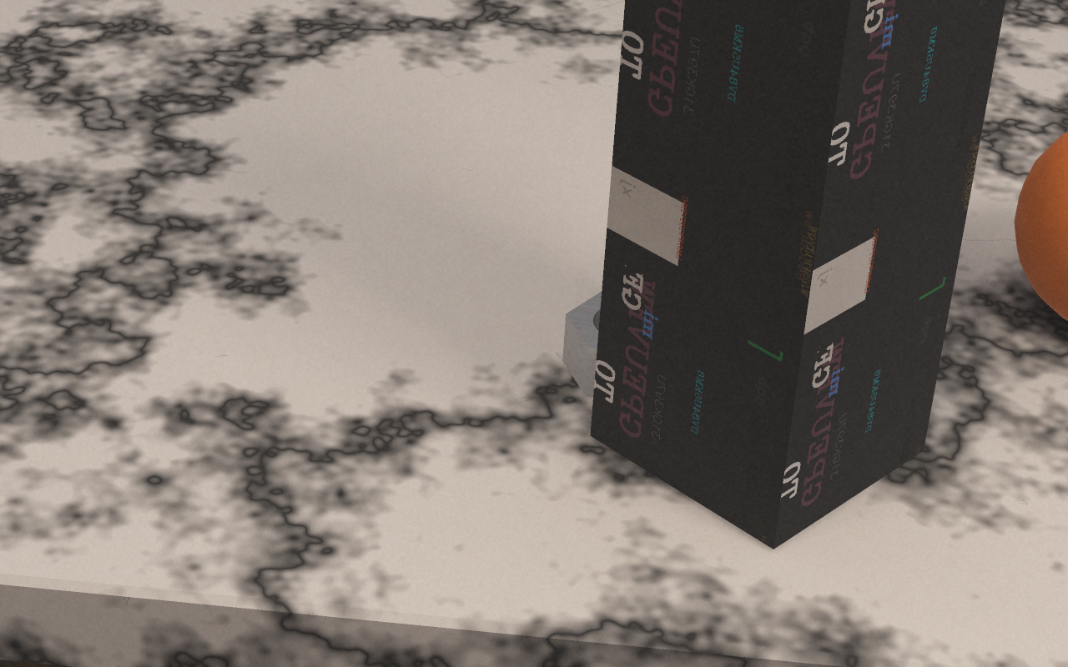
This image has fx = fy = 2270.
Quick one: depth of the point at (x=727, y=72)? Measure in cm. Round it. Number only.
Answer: 55
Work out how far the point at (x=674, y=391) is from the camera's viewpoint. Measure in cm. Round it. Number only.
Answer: 61
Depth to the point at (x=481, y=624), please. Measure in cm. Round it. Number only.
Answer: 58
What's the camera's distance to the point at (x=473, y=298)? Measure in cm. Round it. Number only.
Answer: 70
